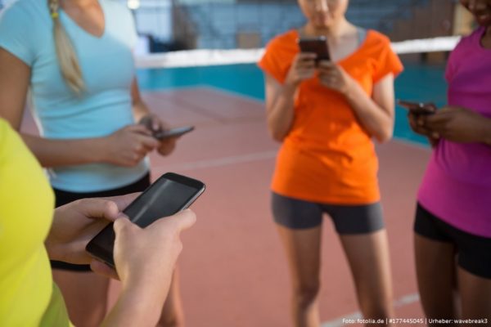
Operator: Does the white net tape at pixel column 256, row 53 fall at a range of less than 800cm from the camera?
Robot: yes
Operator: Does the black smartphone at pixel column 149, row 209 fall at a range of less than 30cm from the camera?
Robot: no
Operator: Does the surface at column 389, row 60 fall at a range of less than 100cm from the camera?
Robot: yes
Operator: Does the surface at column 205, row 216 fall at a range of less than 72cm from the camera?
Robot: no
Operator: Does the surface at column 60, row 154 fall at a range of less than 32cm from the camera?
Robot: no
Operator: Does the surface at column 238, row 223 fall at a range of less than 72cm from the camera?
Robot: no
